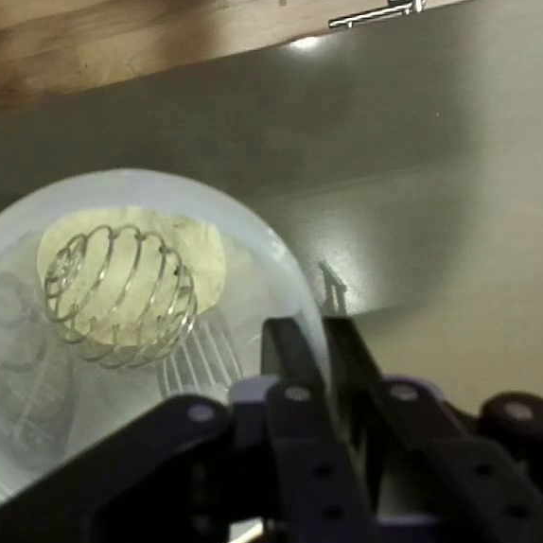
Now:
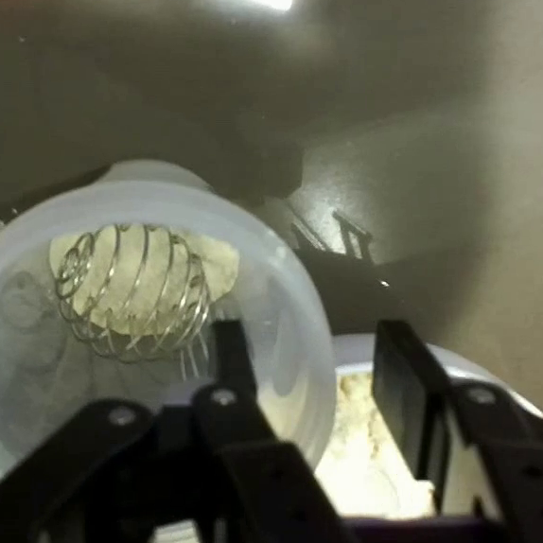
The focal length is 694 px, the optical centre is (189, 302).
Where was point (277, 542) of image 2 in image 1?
on the gripper
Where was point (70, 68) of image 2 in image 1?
[51, 161]
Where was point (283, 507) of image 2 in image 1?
on the gripper
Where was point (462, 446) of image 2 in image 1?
on the gripper
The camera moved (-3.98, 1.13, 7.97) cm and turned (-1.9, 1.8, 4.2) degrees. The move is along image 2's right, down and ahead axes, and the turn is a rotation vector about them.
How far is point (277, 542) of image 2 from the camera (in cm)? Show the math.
Match in image 1: it moves with the camera, so can't triangulate
Depth ≈ 8.3 cm
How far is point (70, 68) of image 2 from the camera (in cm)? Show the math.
Match in image 1: (51, 161)
Lens distortion: small
Without the rotation = (51, 161) rotated by (1.9, -1.8, -4.2) degrees = (16, 147)
Parallax in y = 147 - 68 = 79 px
Pixels from centre = 147 - 302 = -155 px
Depth = (focal length · move down - pixels from centre · move ahead) / parallax = (694 · 1.13 - (-155) · 7.97) / 79 = (784.22 - (-1235.35)) / 79 = 2019.57 / 79 = 25.6 cm
